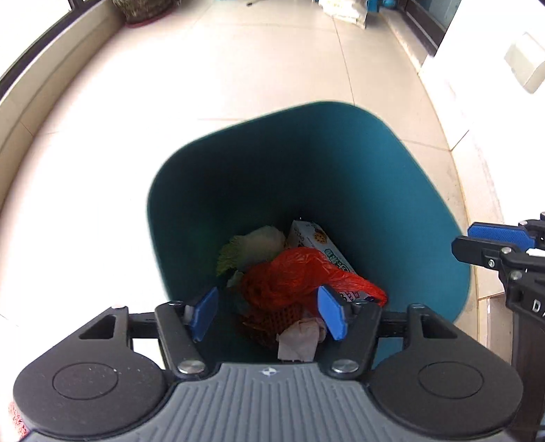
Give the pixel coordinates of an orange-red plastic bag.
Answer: [299, 270]
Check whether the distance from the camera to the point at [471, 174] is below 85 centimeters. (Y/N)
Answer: Y.
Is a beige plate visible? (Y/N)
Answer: N.
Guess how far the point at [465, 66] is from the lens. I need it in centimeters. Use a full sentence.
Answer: The distance from the camera to the point at [465, 66] comes out to 47.0 centimeters.
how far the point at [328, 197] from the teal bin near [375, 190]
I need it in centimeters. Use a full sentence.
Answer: A straight line from the point at [328, 197] to the teal bin near [375, 190] would be 8.6 centimeters long.
